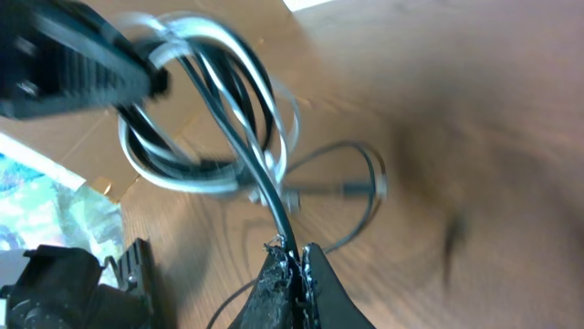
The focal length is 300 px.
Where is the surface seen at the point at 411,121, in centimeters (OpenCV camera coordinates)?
(14.3, -4.9, 34.4)

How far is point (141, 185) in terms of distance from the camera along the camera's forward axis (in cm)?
83.3

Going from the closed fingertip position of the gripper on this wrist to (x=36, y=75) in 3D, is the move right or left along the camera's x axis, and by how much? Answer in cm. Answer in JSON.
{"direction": "left", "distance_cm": 13.2}

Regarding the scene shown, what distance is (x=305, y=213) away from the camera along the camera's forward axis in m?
0.36

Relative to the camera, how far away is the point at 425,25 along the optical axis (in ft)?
1.47

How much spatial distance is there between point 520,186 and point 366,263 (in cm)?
13.9

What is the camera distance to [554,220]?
0.20m

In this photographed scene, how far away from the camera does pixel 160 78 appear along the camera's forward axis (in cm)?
16.7

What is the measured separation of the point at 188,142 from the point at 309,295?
2.579 feet

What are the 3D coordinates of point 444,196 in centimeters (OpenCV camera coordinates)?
(14.0, 3.0, 26.4)

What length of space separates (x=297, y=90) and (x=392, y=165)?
31.1 cm

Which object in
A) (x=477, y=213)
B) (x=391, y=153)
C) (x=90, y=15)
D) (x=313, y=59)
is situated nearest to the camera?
(x=90, y=15)

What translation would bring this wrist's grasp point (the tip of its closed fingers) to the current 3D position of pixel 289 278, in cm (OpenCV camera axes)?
(0.0, -0.5, -1.9)

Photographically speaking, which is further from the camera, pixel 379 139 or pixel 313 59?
pixel 313 59

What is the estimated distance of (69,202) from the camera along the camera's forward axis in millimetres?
840

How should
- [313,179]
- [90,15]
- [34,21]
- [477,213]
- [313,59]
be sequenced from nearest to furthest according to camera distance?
[34,21] → [90,15] → [477,213] → [313,179] → [313,59]

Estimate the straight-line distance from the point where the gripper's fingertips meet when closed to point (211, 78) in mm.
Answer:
111

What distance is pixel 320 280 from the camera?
7.1cm

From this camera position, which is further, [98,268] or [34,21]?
[98,268]

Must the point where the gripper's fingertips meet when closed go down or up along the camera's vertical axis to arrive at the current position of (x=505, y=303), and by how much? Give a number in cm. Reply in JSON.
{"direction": "down", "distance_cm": 5.8}

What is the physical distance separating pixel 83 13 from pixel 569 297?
12.93 inches

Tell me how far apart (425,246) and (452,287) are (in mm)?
38

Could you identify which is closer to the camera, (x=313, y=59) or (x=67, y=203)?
(x=313, y=59)

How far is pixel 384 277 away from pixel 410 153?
0.443 ft

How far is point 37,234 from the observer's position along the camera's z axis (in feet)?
2.69

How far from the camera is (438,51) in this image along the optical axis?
1.276ft

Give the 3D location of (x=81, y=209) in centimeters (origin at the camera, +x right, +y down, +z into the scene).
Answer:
(-60.9, 13.7, 86.0)
